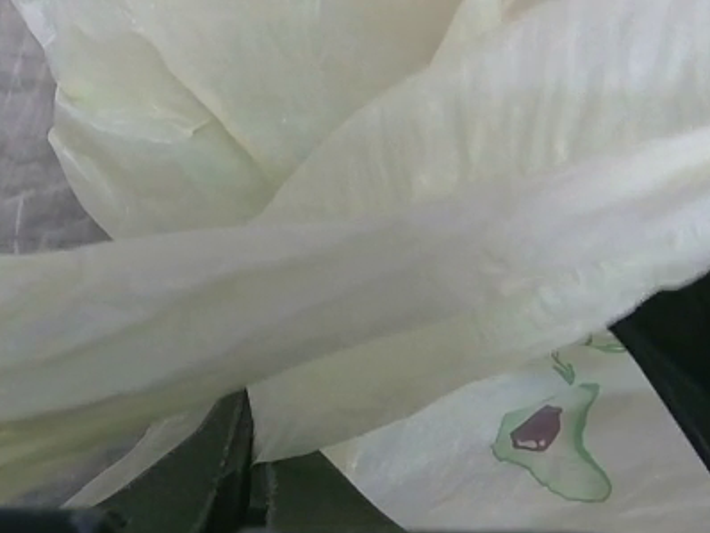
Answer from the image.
Q: Does the surface at 99,164 or the surface at 694,339 sit farther from the camera? Reply in plain English.
A: In this photo, of the surface at 99,164 and the surface at 694,339, the more distant one is the surface at 99,164.
Q: Tell me the distance from the camera to the surface at 13,129. Reply in plain English.
A: Looking through the camera, the surface at 13,129 is about 17.8 cm away.
Q: Give the depth of the surface at 189,514 relative to the camera. Reply in plain English.
A: The camera is separated from the surface at 189,514 by 7.5 cm.
Q: From this vantage point, how far off is the surface at 93,334? Reply in plain English.
A: The camera is separated from the surface at 93,334 by 15.5 cm.
Q: Camera distance of the surface at 4,460? Reply in plain English.
A: The camera sees the surface at 4,460 at a depth of 17.4 cm.
Q: What's the 3D distance the surface at 13,129 to the surface at 189,514? Reply in plain English.
A: The actual distance between the surface at 13,129 and the surface at 189,514 is close to 14.0 cm.
Q: depth from camera for the surface at 411,63
Reply in plain English.
A: The picture puts the surface at 411,63 at a depth of 21.8 cm.
